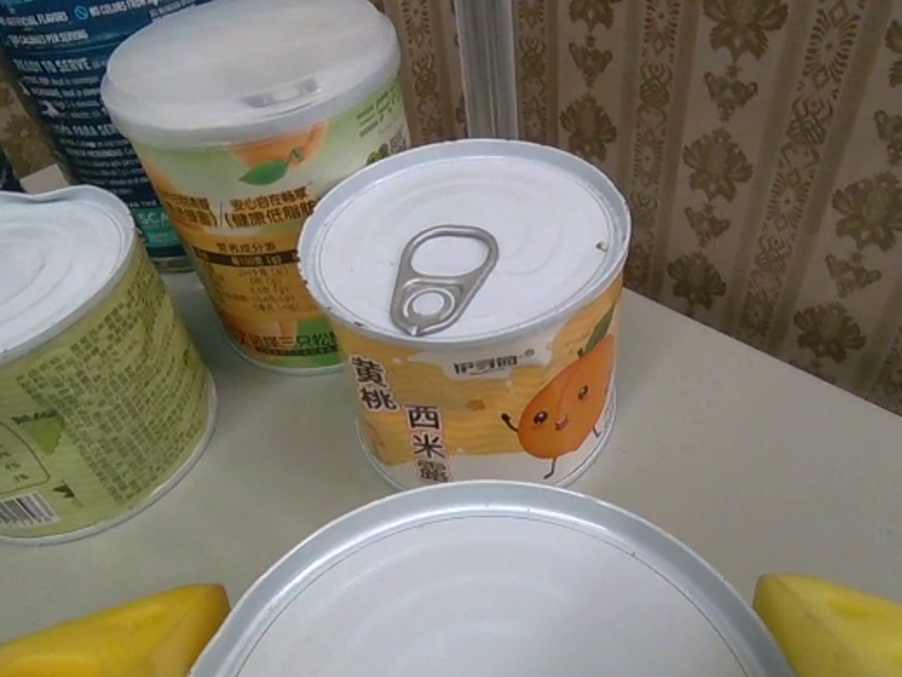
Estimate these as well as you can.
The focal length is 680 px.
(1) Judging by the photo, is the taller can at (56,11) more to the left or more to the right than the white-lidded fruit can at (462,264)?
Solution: Left
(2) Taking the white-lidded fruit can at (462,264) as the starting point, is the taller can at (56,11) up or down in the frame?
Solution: Up
